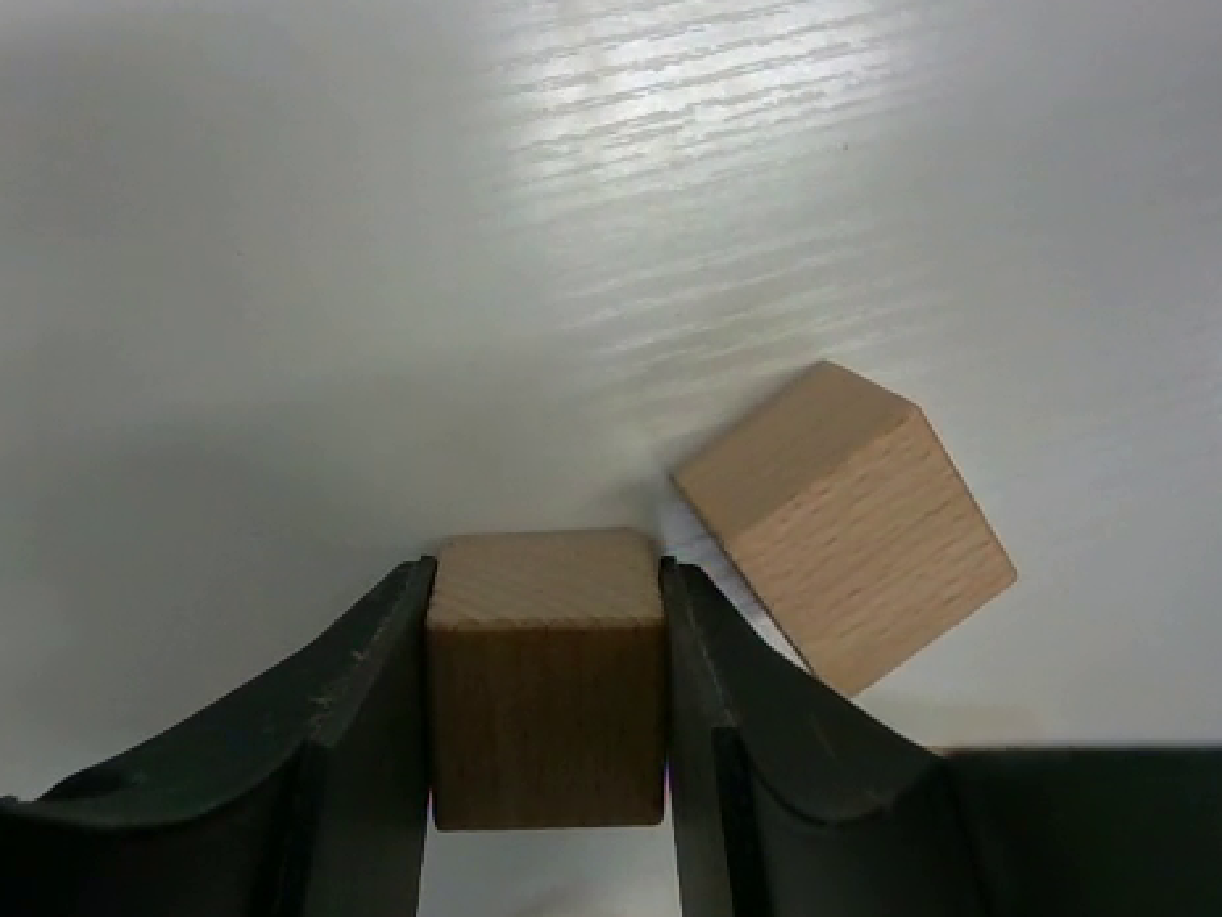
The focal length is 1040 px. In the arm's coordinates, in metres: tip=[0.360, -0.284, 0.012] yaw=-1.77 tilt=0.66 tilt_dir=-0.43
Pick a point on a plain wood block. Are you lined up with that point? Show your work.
Plain wood block: at (546, 681)
Going straight down, the gripper lands at: (547, 585)
Error right in the image ≈ -0.004 m
Error up in the image ≈ -0.002 m
Image right, in the arm's axes = (cos(yaw), sin(yaw)) = (cos(-1.77), sin(-1.77)) = (-0.198, -0.980)
Image up, in the arm's axes = (-sin(yaw), cos(yaw)) = (0.980, -0.198)
Move = error right * image right + error up * image up = -0.004 * (-0.198, -0.980) + (-0.002) * (0.980, -0.198) = (-0.001, 0.004) m
Goal = tip + move = (0.360, -0.284) + (-0.001, 0.004) = (0.359, -0.280) m
Distance to move = sqrt((-0.001)^2 + 0.004^2) = 0.004 m
Lined up (within 0.02 m)? 0.004 < 0.02, so yes
